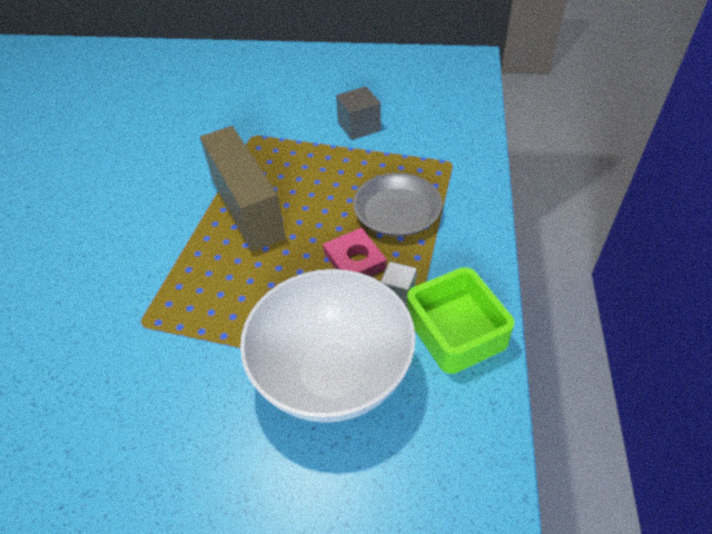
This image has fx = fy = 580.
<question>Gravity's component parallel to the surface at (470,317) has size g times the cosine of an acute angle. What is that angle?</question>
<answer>90°</answer>
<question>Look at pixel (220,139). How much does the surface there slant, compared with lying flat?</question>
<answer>0°</answer>
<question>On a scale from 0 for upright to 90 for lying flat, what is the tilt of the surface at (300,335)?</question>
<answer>51°</answer>
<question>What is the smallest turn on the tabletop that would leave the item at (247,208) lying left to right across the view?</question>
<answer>62°</answer>
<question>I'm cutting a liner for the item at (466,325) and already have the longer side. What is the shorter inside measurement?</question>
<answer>6.8 centimetres</answer>
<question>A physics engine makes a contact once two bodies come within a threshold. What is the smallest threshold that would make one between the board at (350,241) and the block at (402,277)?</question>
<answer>1.5 centimetres</answer>
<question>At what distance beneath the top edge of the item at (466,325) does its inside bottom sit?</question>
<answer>3.1 centimetres</answer>
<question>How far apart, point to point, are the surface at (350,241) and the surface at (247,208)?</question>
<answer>12.8 centimetres</answer>
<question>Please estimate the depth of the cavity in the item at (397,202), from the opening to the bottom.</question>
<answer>1.5 centimetres</answer>
